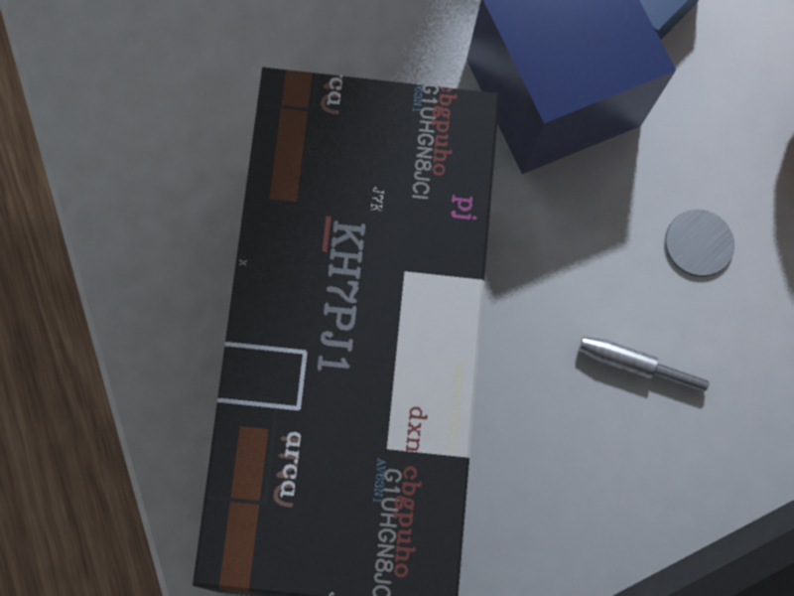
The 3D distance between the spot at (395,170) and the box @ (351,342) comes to 1.9 inches.
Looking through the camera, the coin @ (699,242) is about 16.3 inches away.
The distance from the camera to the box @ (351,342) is 12.7 inches.
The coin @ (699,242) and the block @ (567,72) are 3.0 inches apart.
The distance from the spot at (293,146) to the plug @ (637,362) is 5.3 inches.
